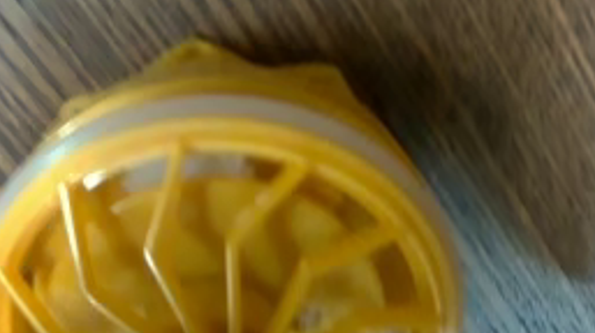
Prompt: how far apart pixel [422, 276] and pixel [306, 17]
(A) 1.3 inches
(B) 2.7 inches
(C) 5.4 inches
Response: A

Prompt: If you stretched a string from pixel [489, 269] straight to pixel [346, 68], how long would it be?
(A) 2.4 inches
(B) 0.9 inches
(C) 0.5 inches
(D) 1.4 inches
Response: D

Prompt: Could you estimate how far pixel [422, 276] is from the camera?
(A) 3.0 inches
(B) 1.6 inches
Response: A

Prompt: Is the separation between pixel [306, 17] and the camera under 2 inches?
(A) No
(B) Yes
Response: A

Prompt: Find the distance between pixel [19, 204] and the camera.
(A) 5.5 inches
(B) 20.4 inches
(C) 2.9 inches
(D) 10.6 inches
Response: C

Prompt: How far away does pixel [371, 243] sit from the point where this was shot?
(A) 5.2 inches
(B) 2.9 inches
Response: B

